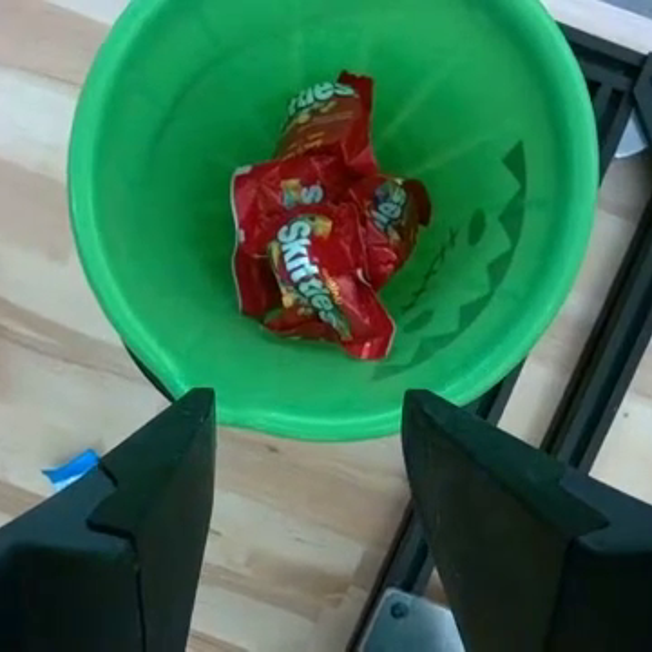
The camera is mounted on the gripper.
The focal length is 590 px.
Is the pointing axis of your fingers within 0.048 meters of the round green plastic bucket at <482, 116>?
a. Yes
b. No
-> b
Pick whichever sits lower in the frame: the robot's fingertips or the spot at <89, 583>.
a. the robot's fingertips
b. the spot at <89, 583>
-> b
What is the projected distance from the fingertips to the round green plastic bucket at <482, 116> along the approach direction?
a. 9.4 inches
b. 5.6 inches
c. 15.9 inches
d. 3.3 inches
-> b
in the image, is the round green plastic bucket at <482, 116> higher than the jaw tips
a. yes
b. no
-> a
